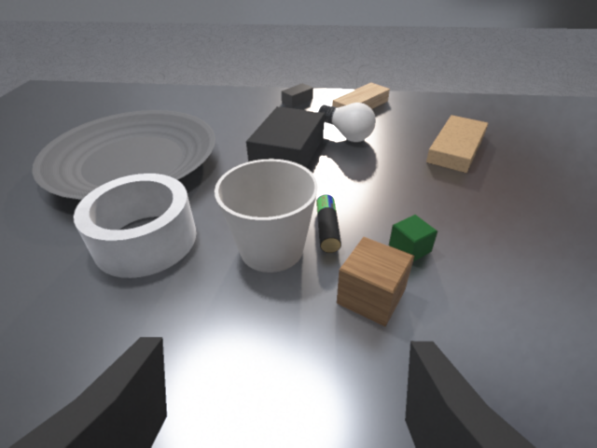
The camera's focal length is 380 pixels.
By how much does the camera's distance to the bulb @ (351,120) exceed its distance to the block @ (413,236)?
15.7cm

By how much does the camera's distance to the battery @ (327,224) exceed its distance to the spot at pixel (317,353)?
8.2cm

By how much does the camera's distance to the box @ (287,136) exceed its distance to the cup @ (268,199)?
9.4cm

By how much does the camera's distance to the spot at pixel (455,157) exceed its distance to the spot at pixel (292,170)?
11.1cm

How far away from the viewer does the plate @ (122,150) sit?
52.3cm

